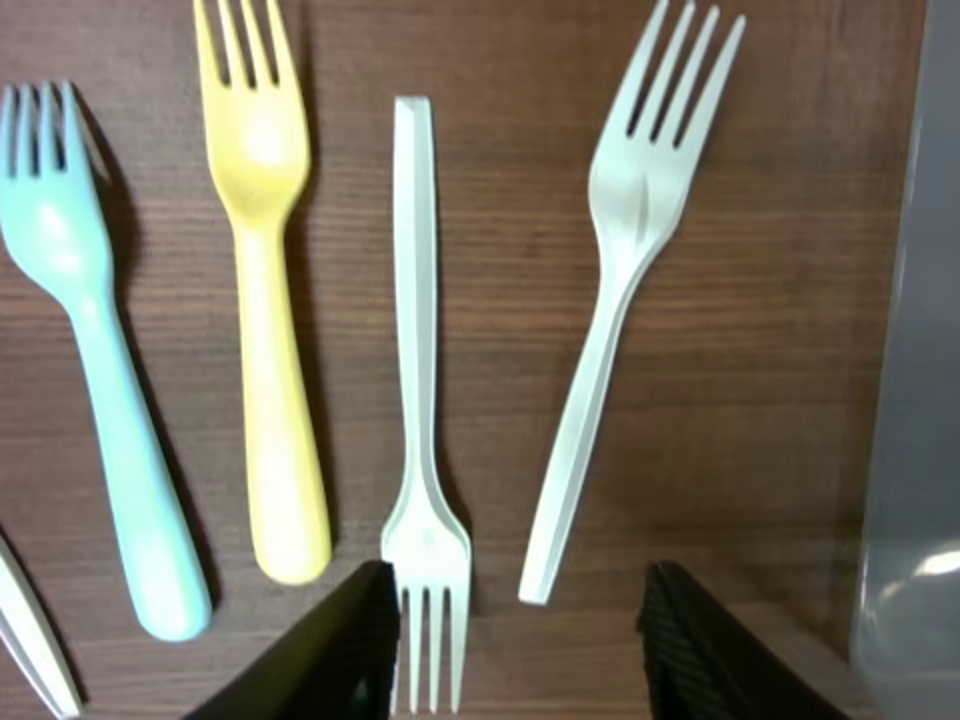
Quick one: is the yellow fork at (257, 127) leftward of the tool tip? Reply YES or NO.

YES

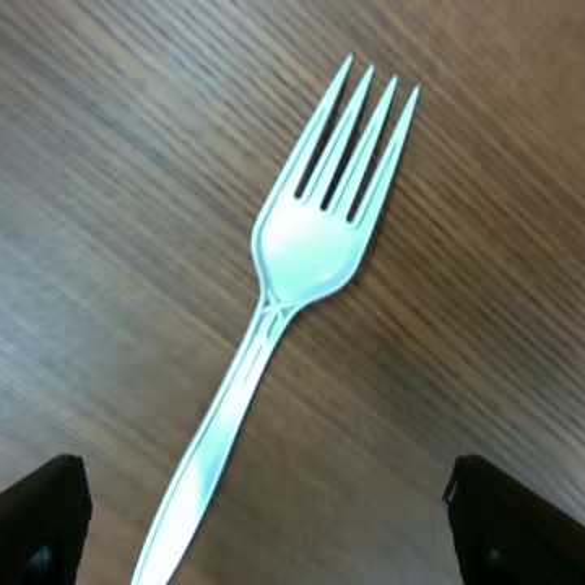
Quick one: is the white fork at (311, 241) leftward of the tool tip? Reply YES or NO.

NO

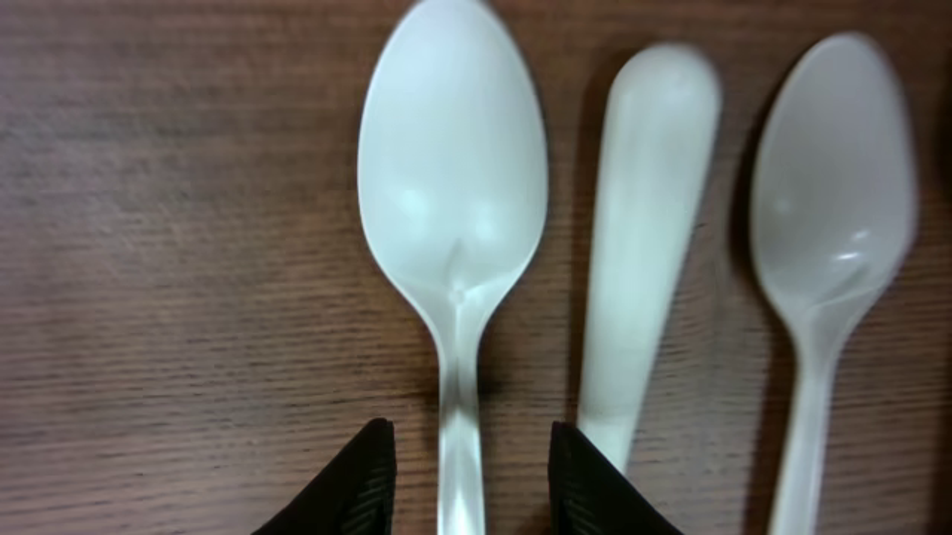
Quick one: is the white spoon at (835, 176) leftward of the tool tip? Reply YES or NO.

NO

